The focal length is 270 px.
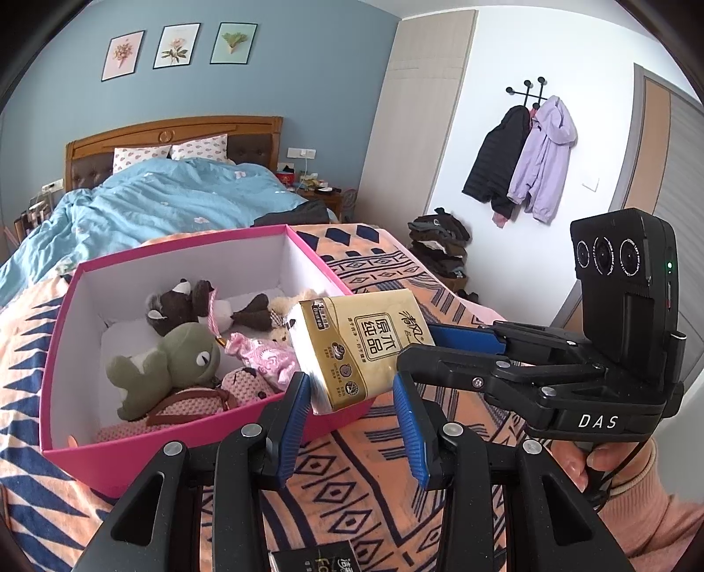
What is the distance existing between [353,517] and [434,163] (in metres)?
1.908

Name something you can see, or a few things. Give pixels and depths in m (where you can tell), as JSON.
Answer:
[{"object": "brown plush animal", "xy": [185, 304], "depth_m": 0.254}, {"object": "pink sleeve", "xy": [651, 497]}, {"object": "gold-yellow tissue pack", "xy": [359, 348], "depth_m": 0.121}, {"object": "blue duvet", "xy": [167, 203], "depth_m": 0.884}, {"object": "green plush frog", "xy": [176, 361], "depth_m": 0.199}, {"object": "pink box", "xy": [128, 463]}]

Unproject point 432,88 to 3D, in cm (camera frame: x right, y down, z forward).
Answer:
(54.9, -156.3, 137.5)

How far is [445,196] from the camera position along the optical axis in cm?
159.8

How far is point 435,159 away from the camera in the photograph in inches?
61.80

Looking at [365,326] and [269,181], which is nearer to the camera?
[365,326]

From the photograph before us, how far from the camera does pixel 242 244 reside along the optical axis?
31.2 cm

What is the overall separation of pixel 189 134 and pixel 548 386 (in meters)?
2.124

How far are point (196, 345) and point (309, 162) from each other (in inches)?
84.93

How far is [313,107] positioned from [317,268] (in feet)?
6.798

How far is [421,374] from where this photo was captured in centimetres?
11.5

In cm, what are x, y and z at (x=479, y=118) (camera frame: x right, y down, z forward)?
(76.2, -117.6, 121.9)

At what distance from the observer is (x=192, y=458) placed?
6.3 cm

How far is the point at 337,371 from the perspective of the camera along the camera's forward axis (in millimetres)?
110

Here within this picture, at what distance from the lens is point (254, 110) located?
4.854 ft

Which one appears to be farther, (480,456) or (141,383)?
(141,383)

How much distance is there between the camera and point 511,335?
0.144 metres

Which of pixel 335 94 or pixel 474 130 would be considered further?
pixel 335 94
